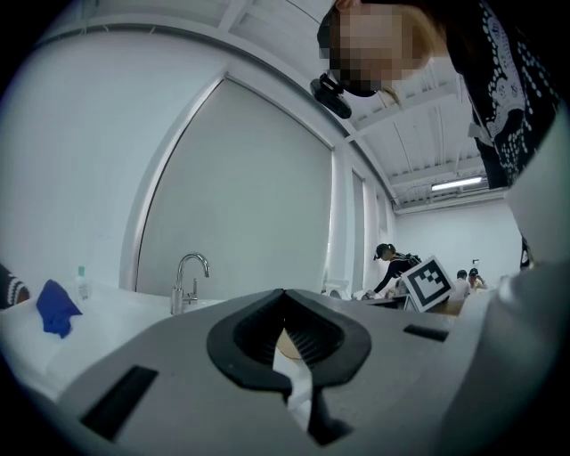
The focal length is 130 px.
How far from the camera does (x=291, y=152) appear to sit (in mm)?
1183

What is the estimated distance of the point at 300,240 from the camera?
1.148m

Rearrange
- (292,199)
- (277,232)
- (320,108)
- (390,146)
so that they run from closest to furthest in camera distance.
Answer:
1. (277,232)
2. (292,199)
3. (320,108)
4. (390,146)

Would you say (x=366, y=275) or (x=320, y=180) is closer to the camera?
(x=320, y=180)

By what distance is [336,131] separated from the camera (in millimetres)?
1503

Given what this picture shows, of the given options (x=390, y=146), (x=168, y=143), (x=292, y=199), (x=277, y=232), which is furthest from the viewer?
(x=390, y=146)

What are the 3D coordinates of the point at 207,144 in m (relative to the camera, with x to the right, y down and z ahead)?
(-0.498, -0.537, 0.724)

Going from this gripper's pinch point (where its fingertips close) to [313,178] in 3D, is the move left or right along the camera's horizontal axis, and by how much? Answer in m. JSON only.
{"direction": "right", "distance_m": 0.307}

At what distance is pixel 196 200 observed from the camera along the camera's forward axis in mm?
678

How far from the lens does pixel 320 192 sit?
4.557ft

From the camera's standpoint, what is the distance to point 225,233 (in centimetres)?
76.9

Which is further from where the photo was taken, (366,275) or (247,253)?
(366,275)

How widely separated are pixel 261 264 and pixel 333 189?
4.066ft

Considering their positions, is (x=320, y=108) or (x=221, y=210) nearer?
(x=221, y=210)

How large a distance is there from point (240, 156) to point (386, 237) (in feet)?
9.723

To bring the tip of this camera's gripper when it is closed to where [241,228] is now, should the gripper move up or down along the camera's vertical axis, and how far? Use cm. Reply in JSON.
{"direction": "up", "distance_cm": 4.6}

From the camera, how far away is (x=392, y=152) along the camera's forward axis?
1.830 metres

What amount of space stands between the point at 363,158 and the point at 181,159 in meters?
2.575

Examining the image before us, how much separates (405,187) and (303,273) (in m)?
3.368

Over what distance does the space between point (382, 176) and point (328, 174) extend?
65.24 inches

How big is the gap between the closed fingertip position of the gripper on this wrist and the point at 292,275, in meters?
1.015

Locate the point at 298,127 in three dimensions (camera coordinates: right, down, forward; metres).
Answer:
(0.169, -1.125, 1.312)

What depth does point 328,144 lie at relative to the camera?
1634 mm

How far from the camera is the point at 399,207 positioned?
3107mm

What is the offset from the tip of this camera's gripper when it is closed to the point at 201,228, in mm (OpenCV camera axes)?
(-468, -47, 576)

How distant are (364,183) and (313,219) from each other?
1718mm

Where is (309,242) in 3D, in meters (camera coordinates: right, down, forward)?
(0.236, 0.143, 1.219)
